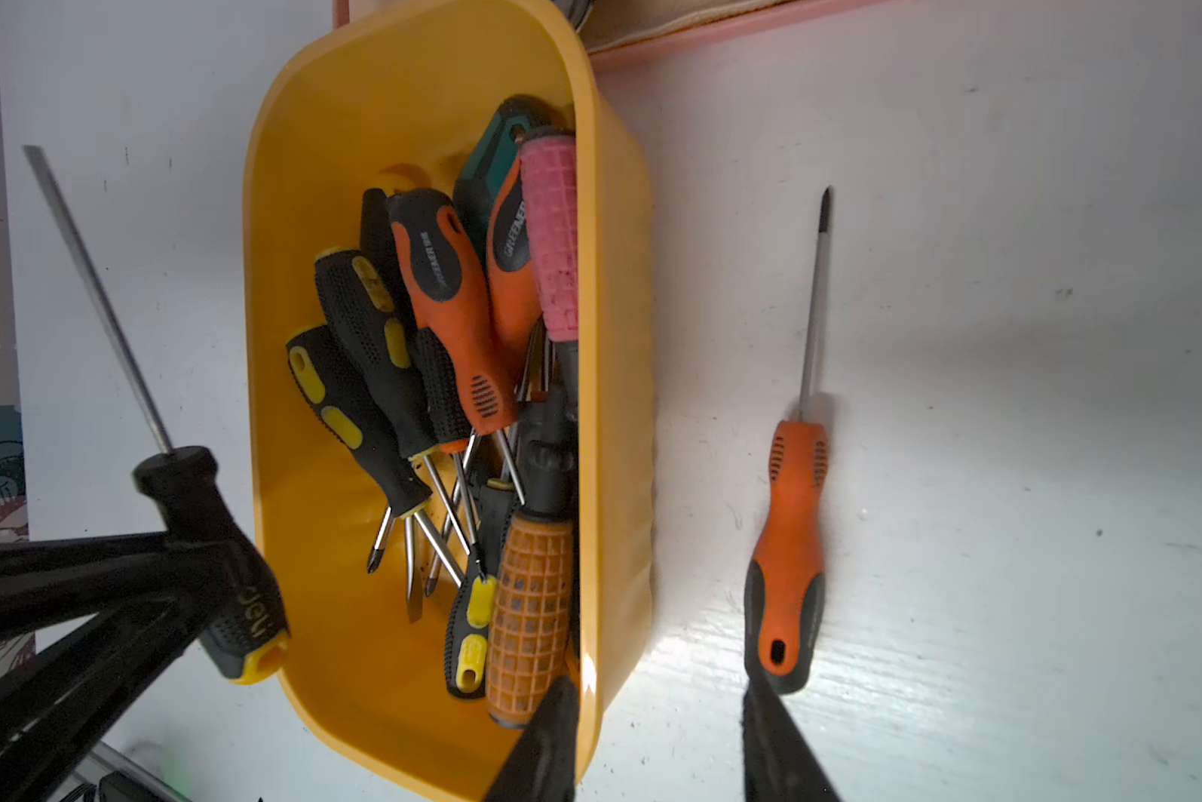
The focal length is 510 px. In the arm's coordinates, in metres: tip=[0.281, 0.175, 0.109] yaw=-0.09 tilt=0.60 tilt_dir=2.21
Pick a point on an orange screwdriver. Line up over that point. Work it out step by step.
Orange screwdriver: pixel (783, 574)
Going straight down, the gripper lands at: (753, 573)
Gap right in the picture ≈ 0.010 m
Gap up in the picture ≈ 0.001 m
Picture right, in the arm's axes = (cos(yaw), sin(yaw)) = (cos(-0.09), sin(-0.09)) = (0.996, -0.090)
Picture up, in the arm's axes = (-sin(yaw), cos(yaw)) = (0.090, 0.996)
Move = gap right * picture right + gap up * picture up = 0.010 * (0.996, -0.090) + 0.001 * (0.090, 0.996) = (0.010, 0.000) m
Goal = tip + move = (0.281, 0.175) + (0.010, 0.000) = (0.291, 0.175) m
Length of the move = sqrt(0.010^2 + 0.000^2) = 0.010 m
Lined up to begin with (within 0.02 m)? 0.010 < 0.02, so yes
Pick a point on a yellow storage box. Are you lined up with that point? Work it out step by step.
Yellow storage box: pixel (391, 93)
Going straight down, the gripper lands at: (753, 573)
Gap right in the picture ≈ -0.141 m
Gap up in the picture ≈ 0.164 m
Picture right, in the arm's axes = (cos(yaw), sin(yaw)) = (cos(-0.09), sin(-0.09)) = (0.996, -0.090)
Picture up, in the arm's axes = (-sin(yaw), cos(yaw)) = (0.090, 0.996)
Move = gap right * picture right + gap up * picture up = -0.141 * (0.996, -0.090) + 0.164 * (0.090, 0.996) = (-0.126, 0.176) m
Goal = tip + move = (0.281, 0.175) + (-0.126, 0.176) = (0.155, 0.351) m
Length of the move = sqrt((-0.126)^2 + 0.176^2) = 0.216 m
Lined up (within 0.02 m)? 0.216 >= 0.02, so no
